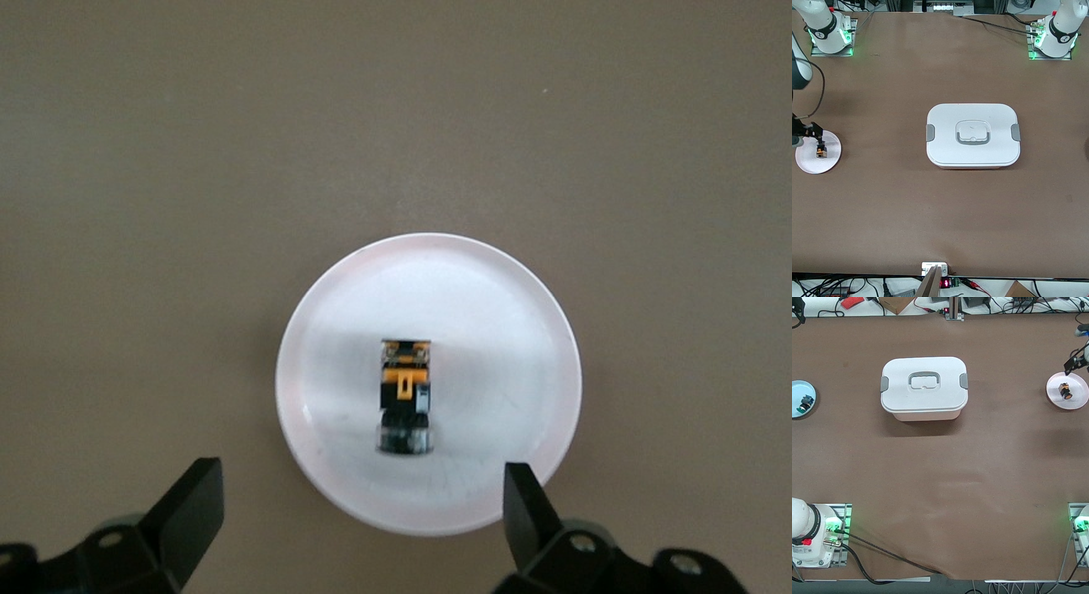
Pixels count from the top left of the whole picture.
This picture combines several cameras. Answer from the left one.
Is the plate at column 495, row 320 beyond where the jaws end up after a 200 mm advance along their pointing direction? Return a boolean.
False
Please say distance from gripper finger tip until the switch at column 406, row 397. No need to be exact. Use a full sentence.
The straight-line distance between the gripper tips and the switch at column 406, row 397 is 114 mm.
How far must the arm move sideways so the gripper is aligned with the plate at column 495, row 320? No need to be exact. Use a full sentence.
The off-center distance of the plate at column 495, row 320 from the gripper centerline is 71 mm to the right.
